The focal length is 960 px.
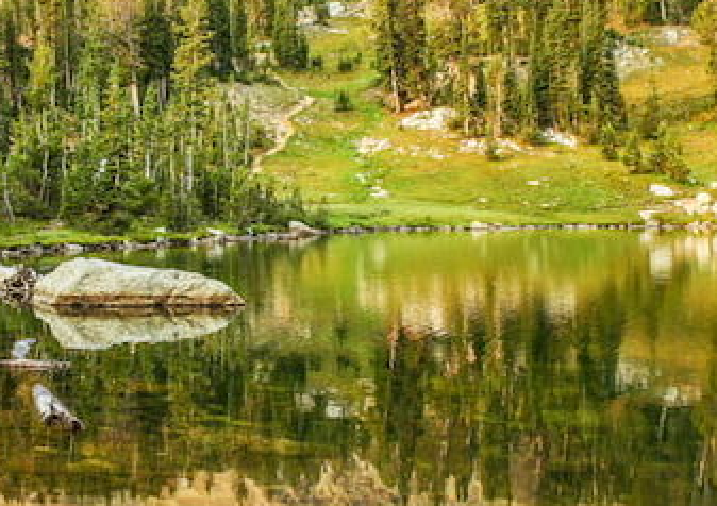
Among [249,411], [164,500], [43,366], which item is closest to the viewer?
[164,500]

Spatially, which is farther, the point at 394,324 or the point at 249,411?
the point at 394,324

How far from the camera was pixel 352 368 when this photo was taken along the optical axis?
2882 cm

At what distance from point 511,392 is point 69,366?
41.3 ft

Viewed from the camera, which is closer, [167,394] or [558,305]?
[167,394]

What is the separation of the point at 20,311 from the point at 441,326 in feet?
59.6

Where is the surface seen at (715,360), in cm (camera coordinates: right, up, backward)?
(1040, -305, -3037)

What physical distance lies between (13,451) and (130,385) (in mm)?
6781

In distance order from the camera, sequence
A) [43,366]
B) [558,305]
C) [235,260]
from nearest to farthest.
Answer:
[43,366] < [558,305] < [235,260]

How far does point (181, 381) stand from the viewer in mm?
26581

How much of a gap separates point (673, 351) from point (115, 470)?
779 inches

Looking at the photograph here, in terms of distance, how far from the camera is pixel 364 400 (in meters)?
24.6

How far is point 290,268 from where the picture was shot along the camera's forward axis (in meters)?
58.5

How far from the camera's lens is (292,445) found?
20.3 m

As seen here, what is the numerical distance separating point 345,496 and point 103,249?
55573 mm

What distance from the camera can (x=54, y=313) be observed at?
40.6m

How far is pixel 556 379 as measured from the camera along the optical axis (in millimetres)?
27381

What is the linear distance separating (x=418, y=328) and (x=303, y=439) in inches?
626

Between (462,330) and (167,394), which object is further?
(462,330)

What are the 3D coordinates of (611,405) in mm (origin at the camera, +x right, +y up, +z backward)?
(5944, -3552, -24432)

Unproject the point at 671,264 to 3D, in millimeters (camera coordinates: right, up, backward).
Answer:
(18202, -502, -59721)

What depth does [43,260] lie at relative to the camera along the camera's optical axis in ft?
202

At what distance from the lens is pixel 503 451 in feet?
65.9
